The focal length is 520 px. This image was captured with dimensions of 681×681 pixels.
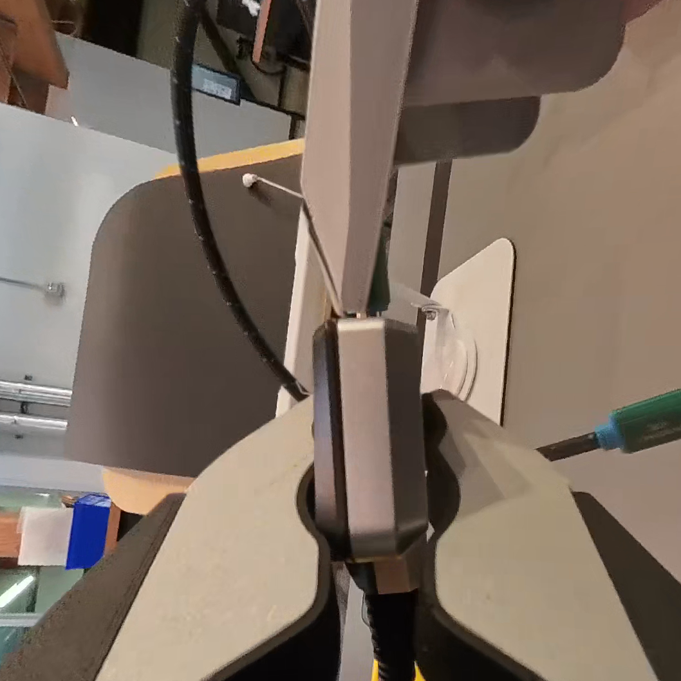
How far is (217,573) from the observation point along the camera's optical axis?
7.3 cm

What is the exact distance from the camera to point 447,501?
8.9 centimetres

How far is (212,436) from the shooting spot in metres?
0.449

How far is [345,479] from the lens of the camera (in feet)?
0.259

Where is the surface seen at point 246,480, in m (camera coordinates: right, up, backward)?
(-0.017, -0.027, -0.094)

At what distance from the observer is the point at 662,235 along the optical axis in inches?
12.19

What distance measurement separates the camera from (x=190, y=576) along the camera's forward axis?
7.3 centimetres

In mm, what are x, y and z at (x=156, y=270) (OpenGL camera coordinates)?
(-179, 57, -550)

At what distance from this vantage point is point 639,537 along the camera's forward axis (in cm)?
26.4

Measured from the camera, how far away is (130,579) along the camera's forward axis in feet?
0.240

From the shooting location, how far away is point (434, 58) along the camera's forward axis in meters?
0.106
